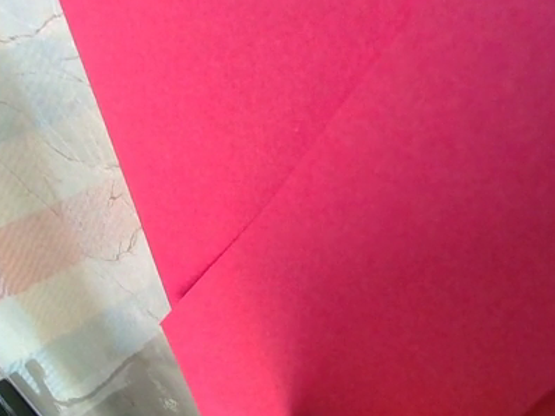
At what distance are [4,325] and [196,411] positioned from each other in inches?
8.17

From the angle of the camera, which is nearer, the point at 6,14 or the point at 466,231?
the point at 466,231

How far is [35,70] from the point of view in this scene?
10.9cm

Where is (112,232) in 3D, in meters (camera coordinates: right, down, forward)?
(-0.035, 0.005, 0.117)

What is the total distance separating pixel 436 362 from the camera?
61mm

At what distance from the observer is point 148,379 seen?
146 millimetres

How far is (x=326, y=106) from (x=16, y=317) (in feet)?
0.798

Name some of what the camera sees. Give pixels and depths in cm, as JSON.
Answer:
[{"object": "paper", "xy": [443, 197], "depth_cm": 5.1}]

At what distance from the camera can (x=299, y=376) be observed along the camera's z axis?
0.083 metres

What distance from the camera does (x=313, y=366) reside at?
3.11 inches

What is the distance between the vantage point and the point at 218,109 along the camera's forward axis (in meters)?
0.069

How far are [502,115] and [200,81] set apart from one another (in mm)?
38

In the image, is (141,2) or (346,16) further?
(141,2)

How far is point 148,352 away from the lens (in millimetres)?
135

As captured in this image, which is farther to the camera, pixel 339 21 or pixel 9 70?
pixel 9 70

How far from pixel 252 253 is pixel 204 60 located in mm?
27

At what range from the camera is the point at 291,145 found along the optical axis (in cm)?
6.3

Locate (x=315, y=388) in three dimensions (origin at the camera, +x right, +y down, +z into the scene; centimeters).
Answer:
(0.6, 2.8, 8.1)
